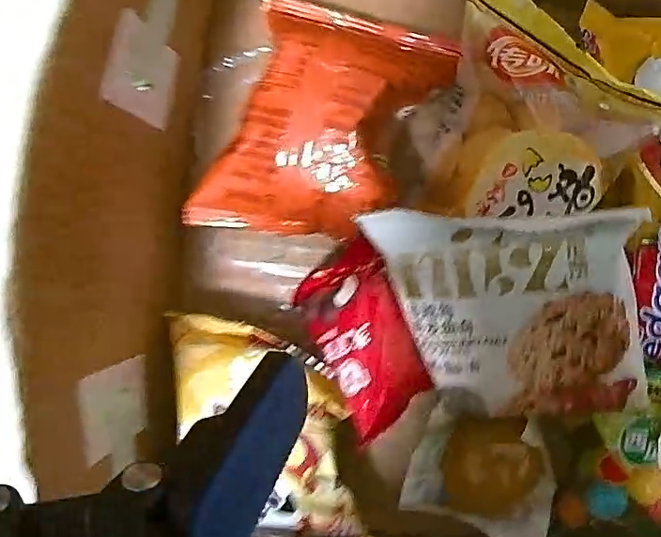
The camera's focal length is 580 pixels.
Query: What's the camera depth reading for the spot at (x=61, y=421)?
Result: Approximately 158 millimeters.
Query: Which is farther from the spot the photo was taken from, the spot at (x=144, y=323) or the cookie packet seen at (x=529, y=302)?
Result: That's the spot at (x=144, y=323).
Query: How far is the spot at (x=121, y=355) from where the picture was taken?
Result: It's about 194 millimeters away.
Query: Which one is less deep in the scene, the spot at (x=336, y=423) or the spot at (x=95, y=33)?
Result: The spot at (x=95, y=33) is closest.
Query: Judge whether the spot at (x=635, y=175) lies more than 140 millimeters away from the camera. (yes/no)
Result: Yes
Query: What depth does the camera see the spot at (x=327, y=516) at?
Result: Looks like 199 millimeters.
